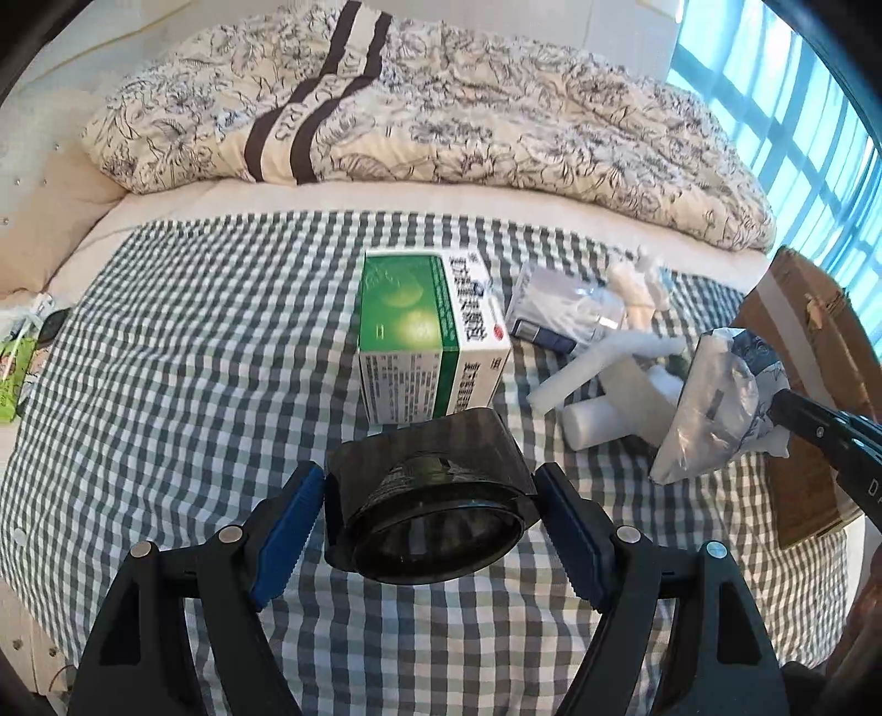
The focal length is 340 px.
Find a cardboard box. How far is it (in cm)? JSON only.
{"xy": [433, 339], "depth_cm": 16.6}
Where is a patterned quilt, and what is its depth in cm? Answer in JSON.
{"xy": [362, 95], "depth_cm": 44.8}
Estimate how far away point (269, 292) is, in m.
0.29
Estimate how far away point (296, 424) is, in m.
0.22
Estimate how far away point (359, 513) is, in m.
0.09
